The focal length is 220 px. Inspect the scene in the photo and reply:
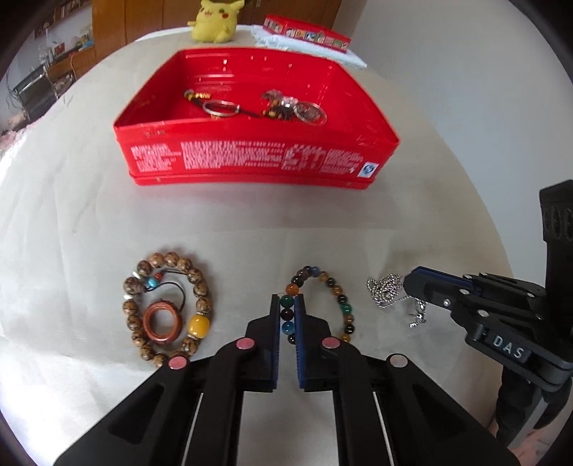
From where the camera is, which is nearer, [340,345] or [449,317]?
[340,345]

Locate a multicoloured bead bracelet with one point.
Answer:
(341, 303)

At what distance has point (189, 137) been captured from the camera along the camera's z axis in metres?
0.14

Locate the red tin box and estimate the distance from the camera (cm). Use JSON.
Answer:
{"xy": [250, 165], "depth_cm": 17.2}

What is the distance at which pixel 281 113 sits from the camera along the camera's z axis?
23.0 centimetres

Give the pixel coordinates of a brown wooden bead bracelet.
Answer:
(166, 308)

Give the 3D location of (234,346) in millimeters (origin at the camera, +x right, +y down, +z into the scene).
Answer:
(-20, 40, 76)

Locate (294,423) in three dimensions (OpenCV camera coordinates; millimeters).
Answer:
(5, 123, 113)

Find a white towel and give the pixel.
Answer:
(303, 50)

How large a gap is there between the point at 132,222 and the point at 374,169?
0.22m

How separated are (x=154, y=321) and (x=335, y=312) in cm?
13.0

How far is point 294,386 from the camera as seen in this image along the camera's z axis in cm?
12.5

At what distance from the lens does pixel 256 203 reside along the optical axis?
183 mm

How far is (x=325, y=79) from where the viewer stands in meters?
0.28

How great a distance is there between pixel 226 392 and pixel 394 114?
0.50 m

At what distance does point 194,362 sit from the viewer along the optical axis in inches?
2.78

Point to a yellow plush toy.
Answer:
(212, 19)

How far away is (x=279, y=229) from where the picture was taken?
6.94 inches

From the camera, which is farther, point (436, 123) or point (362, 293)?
point (436, 123)

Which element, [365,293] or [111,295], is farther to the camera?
[365,293]

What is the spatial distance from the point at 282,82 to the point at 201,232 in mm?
290

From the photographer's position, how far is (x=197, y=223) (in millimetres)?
163
